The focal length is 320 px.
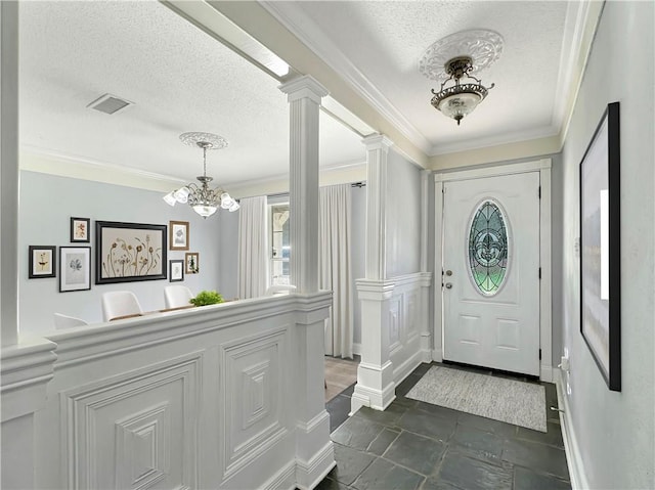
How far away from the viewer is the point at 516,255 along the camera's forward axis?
3.34m

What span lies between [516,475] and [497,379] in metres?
1.49

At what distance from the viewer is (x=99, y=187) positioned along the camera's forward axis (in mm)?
4203

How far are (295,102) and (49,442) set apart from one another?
180cm

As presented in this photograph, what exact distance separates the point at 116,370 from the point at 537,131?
3.85 m

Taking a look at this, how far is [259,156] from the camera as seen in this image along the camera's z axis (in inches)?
161

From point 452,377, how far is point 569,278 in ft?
5.06

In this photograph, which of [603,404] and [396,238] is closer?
[603,404]

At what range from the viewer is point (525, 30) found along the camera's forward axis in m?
1.78

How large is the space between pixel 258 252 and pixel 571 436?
4425mm

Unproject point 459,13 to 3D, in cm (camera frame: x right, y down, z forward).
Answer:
(68, -120, 164)

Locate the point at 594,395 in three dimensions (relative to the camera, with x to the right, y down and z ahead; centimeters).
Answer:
(116, 65, 138)

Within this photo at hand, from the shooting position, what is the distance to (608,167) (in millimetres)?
1023

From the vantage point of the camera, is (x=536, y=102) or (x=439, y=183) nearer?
(x=536, y=102)

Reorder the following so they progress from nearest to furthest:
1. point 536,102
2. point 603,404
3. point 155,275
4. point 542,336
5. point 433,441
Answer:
point 603,404, point 433,441, point 536,102, point 542,336, point 155,275

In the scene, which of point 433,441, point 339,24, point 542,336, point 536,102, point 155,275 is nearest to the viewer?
point 339,24

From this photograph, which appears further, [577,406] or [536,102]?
[536,102]

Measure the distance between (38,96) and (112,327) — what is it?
8.15 feet

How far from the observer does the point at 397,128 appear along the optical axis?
300 cm

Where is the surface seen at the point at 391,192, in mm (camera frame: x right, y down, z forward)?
(617, -503, 3064)

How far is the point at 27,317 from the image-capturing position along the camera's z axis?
3.55 metres

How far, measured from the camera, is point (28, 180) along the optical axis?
3.60 metres

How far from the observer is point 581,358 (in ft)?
5.56
